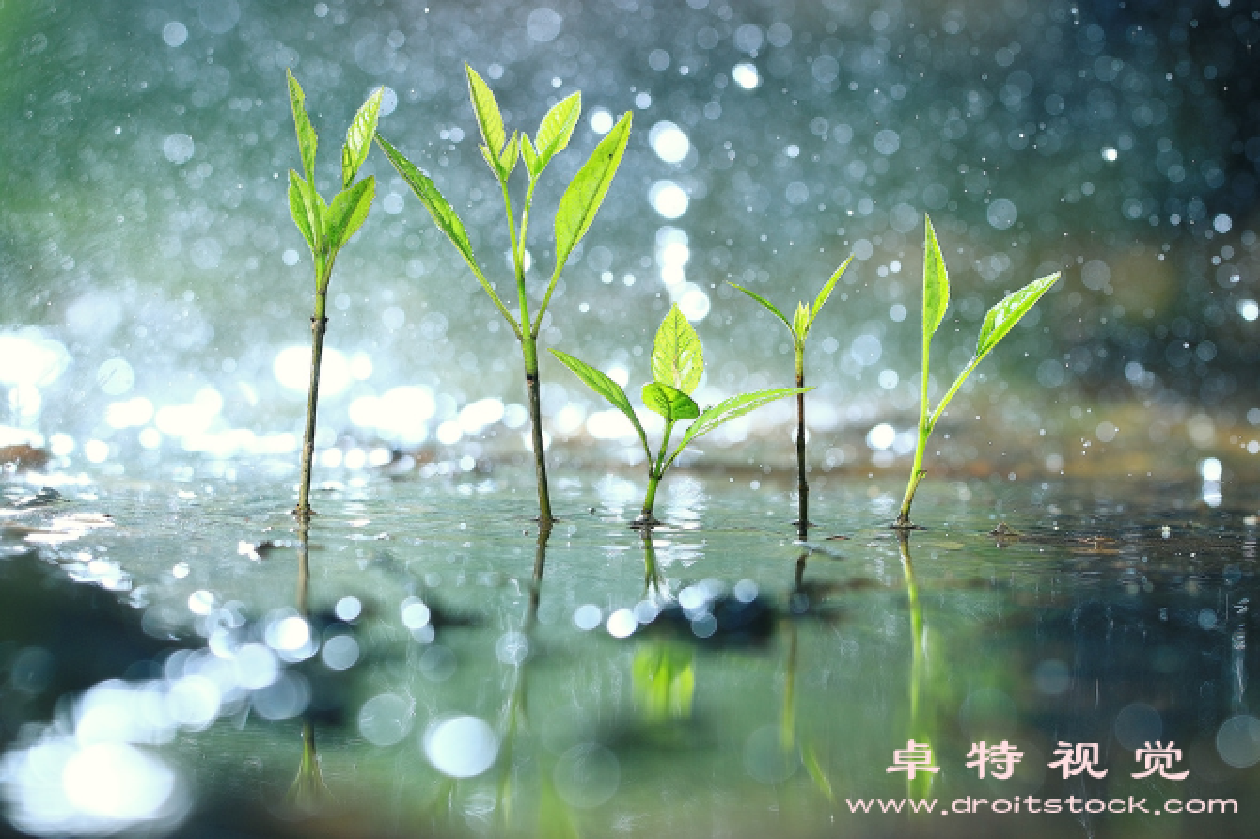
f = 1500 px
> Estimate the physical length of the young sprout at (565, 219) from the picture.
13.3 cm
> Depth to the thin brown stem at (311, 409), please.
44.7 cm
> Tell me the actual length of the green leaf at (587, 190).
5.0 cm
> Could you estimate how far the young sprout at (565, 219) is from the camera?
42.9 cm
